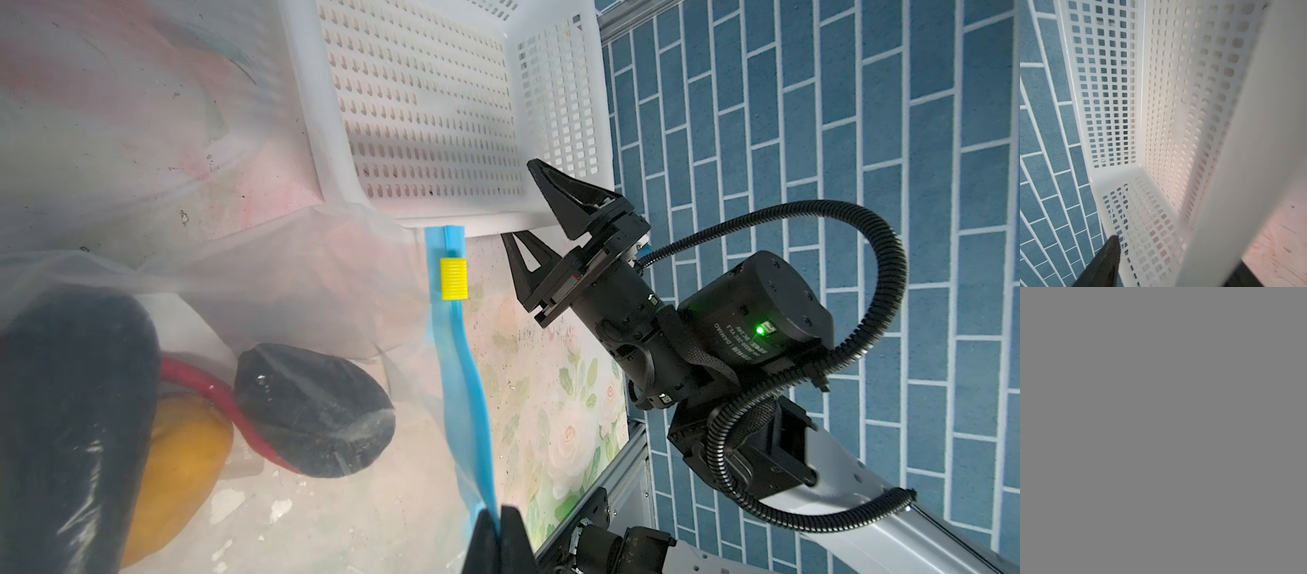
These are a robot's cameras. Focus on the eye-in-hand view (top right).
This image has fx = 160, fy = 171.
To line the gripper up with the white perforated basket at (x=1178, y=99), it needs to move 23 millimeters right.
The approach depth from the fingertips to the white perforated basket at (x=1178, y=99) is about 158 millimeters.
